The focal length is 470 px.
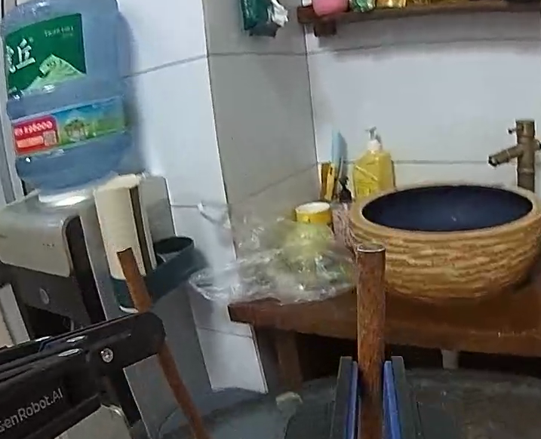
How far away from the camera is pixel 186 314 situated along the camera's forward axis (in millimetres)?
1065

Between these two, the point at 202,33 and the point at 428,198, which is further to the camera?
the point at 428,198

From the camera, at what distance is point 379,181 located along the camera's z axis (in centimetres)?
109.1

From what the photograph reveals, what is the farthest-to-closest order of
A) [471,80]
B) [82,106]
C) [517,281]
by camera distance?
[471,80], [82,106], [517,281]

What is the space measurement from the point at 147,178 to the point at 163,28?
12.29 inches

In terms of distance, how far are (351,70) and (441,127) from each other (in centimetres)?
26.8

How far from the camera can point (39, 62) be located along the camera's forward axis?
763 mm

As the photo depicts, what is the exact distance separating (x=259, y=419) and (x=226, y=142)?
542 mm

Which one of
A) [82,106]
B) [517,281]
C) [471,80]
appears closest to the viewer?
[517,281]

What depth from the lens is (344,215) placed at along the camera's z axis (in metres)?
1.04

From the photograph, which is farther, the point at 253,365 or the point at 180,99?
the point at 253,365

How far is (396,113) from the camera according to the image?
1.09 m

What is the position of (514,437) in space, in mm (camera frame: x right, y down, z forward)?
(272, 253, 439)

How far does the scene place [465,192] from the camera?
96.0 cm

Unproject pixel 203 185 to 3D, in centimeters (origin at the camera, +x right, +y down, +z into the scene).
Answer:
(-13.8, -7.0, 94.1)

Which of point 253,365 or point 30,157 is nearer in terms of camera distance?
point 30,157

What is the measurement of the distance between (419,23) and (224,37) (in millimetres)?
466

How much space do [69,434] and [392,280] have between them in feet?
3.10

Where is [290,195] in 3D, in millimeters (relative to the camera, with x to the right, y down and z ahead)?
(49, -58, 1128)

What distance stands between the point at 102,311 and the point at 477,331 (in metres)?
0.68

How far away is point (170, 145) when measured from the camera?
955 mm

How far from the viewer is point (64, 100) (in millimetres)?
800

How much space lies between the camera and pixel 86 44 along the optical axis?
0.80 m
